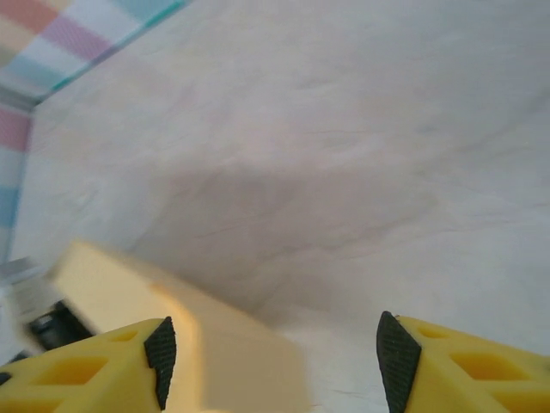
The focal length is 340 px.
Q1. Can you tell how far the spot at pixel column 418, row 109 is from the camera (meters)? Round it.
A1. Roughly 0.25 meters

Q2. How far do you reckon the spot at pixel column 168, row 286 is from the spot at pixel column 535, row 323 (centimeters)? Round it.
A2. Roughly 22 centimeters

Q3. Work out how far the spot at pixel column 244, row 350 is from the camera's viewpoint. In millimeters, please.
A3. Roughly 190 millimeters

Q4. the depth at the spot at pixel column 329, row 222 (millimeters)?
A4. Roughly 275 millimeters

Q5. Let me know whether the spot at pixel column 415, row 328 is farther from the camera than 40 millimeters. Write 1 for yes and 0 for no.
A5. 1

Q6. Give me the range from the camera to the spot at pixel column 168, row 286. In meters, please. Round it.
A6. Roughly 0.22 meters

